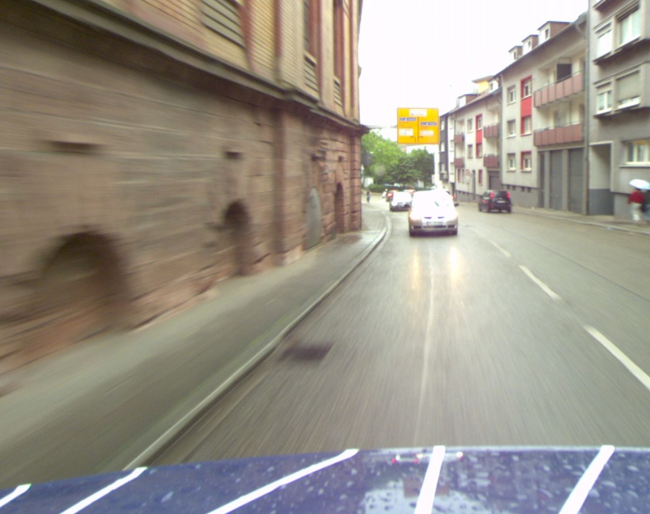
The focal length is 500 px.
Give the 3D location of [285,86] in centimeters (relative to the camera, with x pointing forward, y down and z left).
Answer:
(951, -321, 65)

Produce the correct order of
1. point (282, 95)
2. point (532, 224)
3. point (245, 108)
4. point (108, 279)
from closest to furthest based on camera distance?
point (108, 279)
point (245, 108)
point (282, 95)
point (532, 224)

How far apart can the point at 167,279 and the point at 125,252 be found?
0.92 m

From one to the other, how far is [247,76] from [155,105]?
8.72 feet

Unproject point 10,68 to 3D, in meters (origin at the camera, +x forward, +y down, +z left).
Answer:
(4.17, -1.41, 2.23)

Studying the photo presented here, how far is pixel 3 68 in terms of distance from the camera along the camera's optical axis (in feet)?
13.5

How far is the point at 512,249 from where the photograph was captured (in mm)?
12527

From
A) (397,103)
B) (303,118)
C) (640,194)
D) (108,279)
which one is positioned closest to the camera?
(108,279)

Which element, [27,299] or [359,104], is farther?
[359,104]

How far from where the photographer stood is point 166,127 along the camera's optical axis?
20.4 ft

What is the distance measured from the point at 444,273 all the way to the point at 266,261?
11.1 ft

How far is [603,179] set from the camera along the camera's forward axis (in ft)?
78.6

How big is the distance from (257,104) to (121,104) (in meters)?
3.24

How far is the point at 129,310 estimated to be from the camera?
5709 millimetres

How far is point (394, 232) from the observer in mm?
19779

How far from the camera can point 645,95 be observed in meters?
16.8

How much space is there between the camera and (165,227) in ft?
20.6

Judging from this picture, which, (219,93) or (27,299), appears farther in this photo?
(219,93)

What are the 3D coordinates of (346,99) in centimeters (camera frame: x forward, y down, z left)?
(1605, -512, -81)

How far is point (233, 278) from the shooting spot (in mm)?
8917

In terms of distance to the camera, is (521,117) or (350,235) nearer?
(350,235)

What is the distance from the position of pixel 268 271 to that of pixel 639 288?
643 centimetres

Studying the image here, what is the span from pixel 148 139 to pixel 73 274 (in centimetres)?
153
